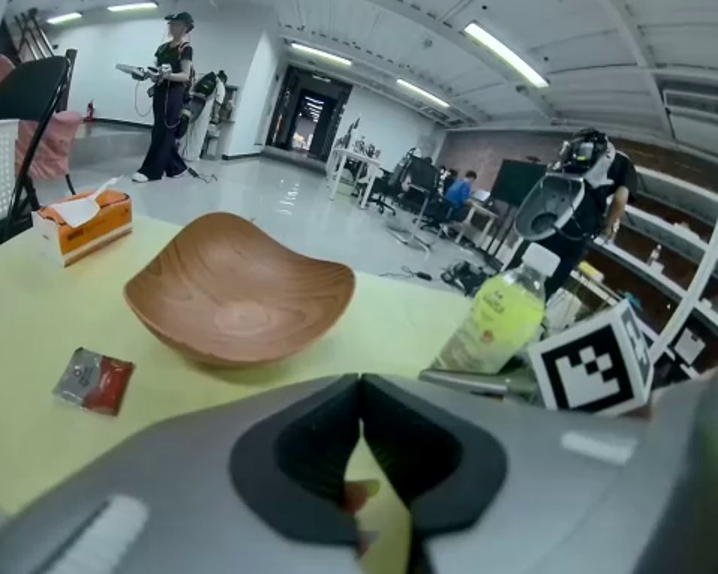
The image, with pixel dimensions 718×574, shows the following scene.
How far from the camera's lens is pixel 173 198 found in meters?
1.406

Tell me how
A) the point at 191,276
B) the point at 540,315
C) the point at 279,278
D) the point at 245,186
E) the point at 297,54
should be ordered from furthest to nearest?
the point at 297,54 > the point at 245,186 > the point at 279,278 > the point at 191,276 > the point at 540,315

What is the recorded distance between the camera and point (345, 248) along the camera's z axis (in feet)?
5.706

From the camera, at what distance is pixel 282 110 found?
13.378 feet

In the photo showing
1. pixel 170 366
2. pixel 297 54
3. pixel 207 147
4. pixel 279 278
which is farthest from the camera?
pixel 297 54

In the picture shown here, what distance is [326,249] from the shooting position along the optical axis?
1.580m

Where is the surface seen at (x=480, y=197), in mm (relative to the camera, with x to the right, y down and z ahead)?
(2275, -1635, 3698)

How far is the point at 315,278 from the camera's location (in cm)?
30.5

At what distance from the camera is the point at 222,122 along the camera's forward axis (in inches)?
108.53

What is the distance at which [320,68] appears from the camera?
3.567m

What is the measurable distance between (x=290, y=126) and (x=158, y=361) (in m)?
5.756

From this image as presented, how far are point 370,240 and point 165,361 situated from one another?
201.5cm

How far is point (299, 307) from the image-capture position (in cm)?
28.7

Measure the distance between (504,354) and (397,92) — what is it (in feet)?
18.839

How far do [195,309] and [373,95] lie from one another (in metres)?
5.562

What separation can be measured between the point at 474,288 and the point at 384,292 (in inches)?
65.94

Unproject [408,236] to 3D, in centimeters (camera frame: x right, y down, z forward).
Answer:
(63.0, -64.1, 277.0)

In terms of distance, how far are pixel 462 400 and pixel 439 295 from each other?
0.487 m

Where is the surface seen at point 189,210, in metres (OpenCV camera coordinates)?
(-1.235, -0.529, 1.347)

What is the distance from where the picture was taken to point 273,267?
300 millimetres

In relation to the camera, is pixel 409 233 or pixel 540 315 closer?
pixel 540 315

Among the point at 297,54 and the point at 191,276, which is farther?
the point at 297,54
